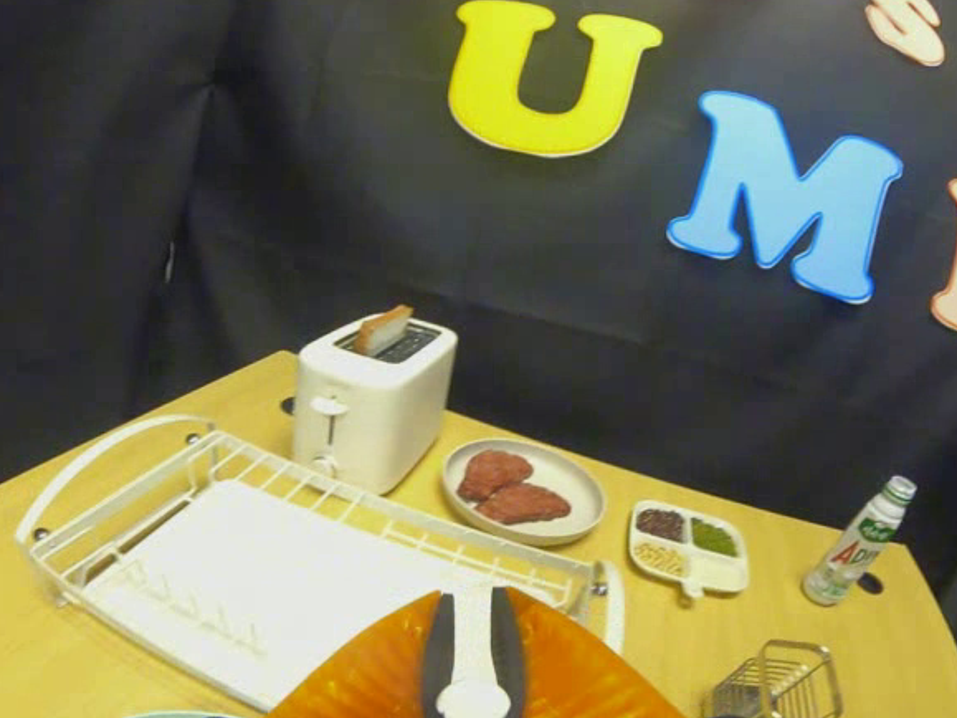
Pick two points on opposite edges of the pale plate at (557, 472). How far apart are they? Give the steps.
True span ≈ 20.3 cm
Edge pixels: (443, 465), (600, 517)
Span in pixels = √((600 − 443)² + (517 − 465)²) = 165 px
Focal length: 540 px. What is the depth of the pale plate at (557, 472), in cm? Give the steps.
Depth = focal length × true span / span in pixels = 540 × 20.3 / 165 = 66.4 cm
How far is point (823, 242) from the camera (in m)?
0.688
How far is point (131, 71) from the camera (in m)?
0.618
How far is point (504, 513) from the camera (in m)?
0.578
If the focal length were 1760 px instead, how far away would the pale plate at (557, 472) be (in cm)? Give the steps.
Depth = focal length × true span / span in pixels = 1760 × 20.3 / 165 = 216.5 cm
